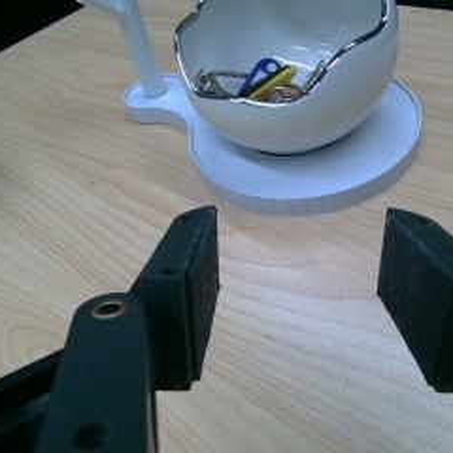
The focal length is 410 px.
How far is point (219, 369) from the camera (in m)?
0.200
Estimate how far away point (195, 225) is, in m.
0.095
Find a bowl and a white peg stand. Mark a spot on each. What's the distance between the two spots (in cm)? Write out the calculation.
Bowl: at (327, 38), depth ≈ 29.7 cm
White peg stand: at (316, 182), depth ≈ 25.5 cm
Offset in the image plane ≈ 11.0 cm
Depth offset = 29.7 - 25.5 = 4.2 cm
Distance = sqrt(offset in the image plane^2 + depth offset^2) = sqrt(11.0^2 + 4.2^2) = 11.8 cm
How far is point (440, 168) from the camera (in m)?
0.265
